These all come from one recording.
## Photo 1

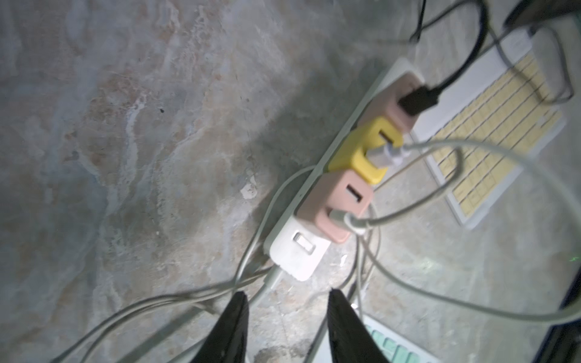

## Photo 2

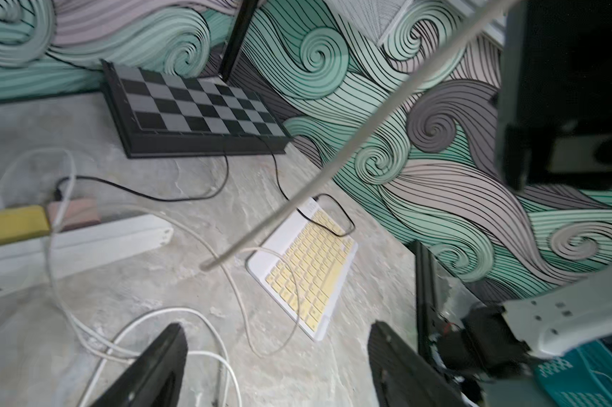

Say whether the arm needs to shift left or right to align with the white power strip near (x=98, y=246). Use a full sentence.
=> From the hand's current position, the white power strip near (x=98, y=246) is to the left.
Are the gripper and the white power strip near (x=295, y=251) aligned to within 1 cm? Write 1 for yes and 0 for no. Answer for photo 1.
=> 0
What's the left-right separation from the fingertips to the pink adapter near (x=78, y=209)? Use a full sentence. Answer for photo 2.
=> For the fingers to line up with the pink adapter near (x=78, y=209), the hand should shift 21.5 cm left.
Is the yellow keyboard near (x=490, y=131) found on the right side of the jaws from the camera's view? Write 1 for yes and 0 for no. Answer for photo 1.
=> 1
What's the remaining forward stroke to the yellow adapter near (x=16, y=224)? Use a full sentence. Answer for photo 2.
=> Ignoring sideways offset, the yellow adapter near (x=16, y=224) is ahead of the fingertips along the tool axis by 13.0 cm.
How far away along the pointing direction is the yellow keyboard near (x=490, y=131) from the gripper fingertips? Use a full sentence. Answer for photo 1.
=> The gripper's remaining advance to be level with the yellow keyboard near (x=490, y=131) is 19.6 cm.
